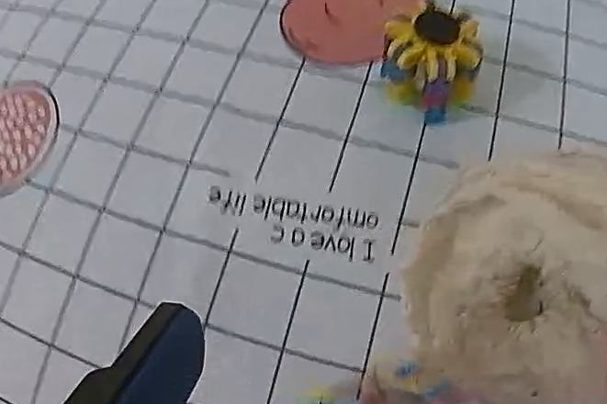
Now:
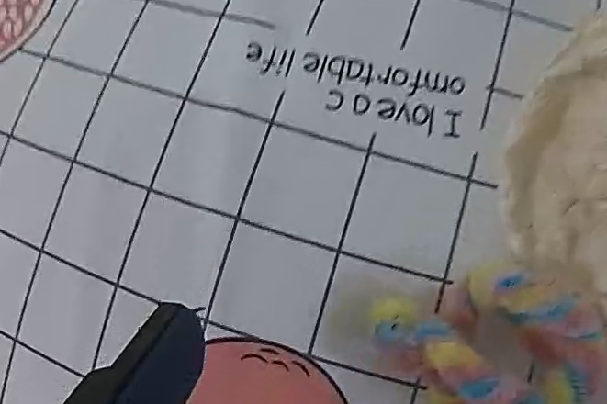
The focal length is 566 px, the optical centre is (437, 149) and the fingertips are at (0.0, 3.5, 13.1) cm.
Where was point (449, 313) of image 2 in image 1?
[365, 395]
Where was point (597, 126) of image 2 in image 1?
[476, 250]
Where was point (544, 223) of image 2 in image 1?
[439, 325]
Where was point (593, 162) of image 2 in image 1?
[477, 277]
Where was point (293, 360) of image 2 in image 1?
out of view
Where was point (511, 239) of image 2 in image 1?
[412, 338]
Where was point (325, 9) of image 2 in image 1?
[269, 159]
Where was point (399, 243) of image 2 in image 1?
[328, 343]
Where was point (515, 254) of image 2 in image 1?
[415, 349]
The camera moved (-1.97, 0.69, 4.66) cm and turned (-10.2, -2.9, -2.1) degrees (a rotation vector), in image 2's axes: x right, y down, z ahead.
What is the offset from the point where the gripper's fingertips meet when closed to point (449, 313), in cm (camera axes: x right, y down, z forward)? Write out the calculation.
Same point in image 1: (365, 395)
Lens distortion: too large to triangulate
Depth by eye ≈ 13.5 cm
Right of the camera = (x − centre x) × depth ÷ focal length = (449 − 437) × 13.5 ÷ 566 = 0.3 cm
Down from the camera = (y − centre y) × depth ÷ focal length = (313 − 149) × 13.5 ÷ 566 = 3.9 cm
From the fingertips = (right, down, depth) − fingertips = (0.3, 3.9, 13.5) − (0.0, 3.5, 13.1) = (0.3, 0.4, 0.4) cm
If I closed now, would that point be between the fingertips? yes
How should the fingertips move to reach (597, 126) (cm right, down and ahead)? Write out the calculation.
Same point in image 1: (476, 250)
Lens distortion: small
Without the rotation = (476, 250) rotated by (10.2, 2.9, 2.1) degrees = (502, 150)
Disparity in x = 502 − 597 = -95 px
Pixels from centre = 502 − 437 = 65 px
Depth = (focal length × move right − pixels from centre × move ahead) ÷ disparity = (566 × (-1.97) − 65 × 4.66) ÷ (-95) = (-1115.02 − 302.9) ÷ (-95) = -1417.92 ÷ (-95) = 14.9 cm
Right of the camera = (x − centre x) × depth ÷ focal length = (597 − 437) × 14.9 ÷ 566 = 4.2 cm
Down from the camera = (y − centre y) × depth ÷ focal length = (126 − 149) × 14.9 ÷ 566 = -0.6 cm
From the fingertips = (right, down, depth) − fingertips = (4.2, -0.6, 14.9) − (0.0, 3.5, 13.1) = (4.2, -4.1, 1.8) cm
If I closed now, would that point be between the fingertips? no
